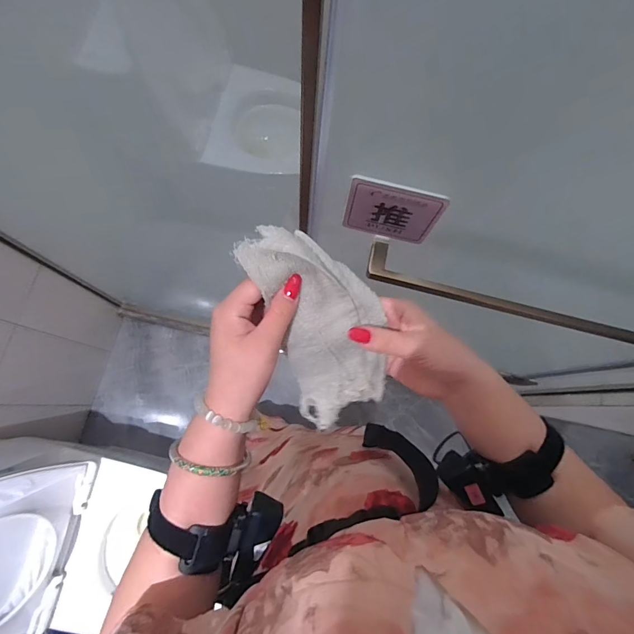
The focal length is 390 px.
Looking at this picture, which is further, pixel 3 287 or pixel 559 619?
pixel 3 287

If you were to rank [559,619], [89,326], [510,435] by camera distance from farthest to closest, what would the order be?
[89,326], [510,435], [559,619]

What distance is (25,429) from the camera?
42.82 inches

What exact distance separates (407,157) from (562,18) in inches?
13.64

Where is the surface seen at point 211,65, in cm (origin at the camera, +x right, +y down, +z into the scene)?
(-28.6, -68.3, 104.9)

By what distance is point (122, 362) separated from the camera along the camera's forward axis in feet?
4.526

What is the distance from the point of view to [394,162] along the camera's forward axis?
2.966 feet

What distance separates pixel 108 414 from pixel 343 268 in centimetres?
132.8

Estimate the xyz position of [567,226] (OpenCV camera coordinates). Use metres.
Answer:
(0.526, -0.189, 0.810)

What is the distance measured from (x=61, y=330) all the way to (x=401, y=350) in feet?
3.796

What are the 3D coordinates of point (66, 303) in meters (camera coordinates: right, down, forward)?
(-0.725, -0.038, 1.116)

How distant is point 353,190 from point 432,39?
57.4 cm

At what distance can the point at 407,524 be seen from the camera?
247 millimetres

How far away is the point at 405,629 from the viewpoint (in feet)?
0.627

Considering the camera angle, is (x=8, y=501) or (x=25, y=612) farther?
(x=25, y=612)

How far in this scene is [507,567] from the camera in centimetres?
21.0

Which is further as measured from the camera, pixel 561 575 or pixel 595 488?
pixel 595 488

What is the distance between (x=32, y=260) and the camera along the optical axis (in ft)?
3.153

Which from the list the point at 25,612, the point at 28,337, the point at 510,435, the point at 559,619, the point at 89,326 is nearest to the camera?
the point at 559,619

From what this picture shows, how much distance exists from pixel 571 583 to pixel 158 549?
10.68 inches

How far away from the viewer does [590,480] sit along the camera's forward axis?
34.1 centimetres

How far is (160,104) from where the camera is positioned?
1.033 metres

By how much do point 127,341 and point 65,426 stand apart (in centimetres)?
32.7
